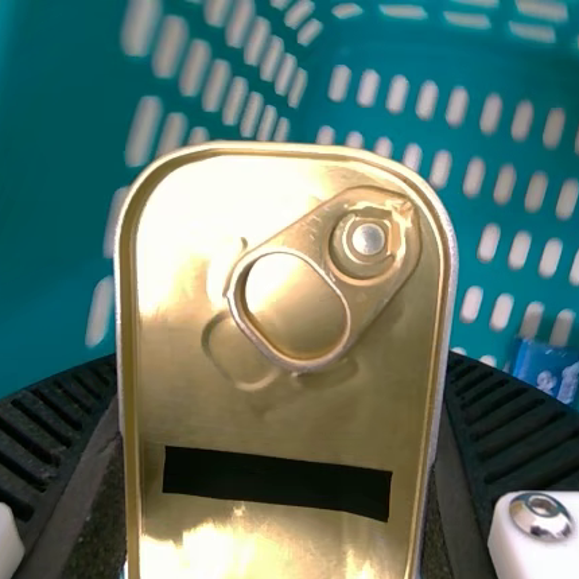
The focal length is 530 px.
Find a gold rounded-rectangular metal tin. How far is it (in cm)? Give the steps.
Position in the image: (280, 412)
Endpoints: (120, 394), (442, 394)
Size in the image = 442 - 120 = 322 px
Actual size: about 5.8 cm
Depth = focal length * actual size / size in the image = 530 * 5.8 / 322 = 9.5 cm
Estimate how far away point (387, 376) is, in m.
0.09
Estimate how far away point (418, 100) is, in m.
0.31
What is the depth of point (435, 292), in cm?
9.0
